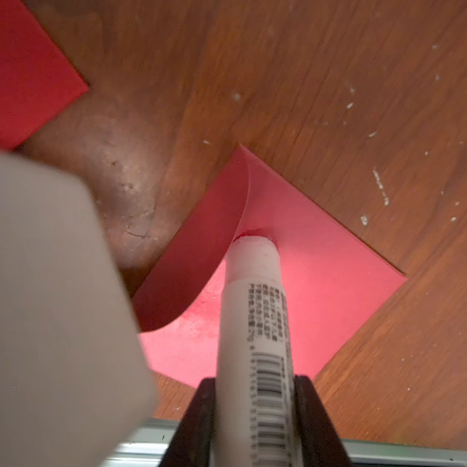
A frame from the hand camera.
The distance separating the white glue stick from the fingertips is 0.030 meters.
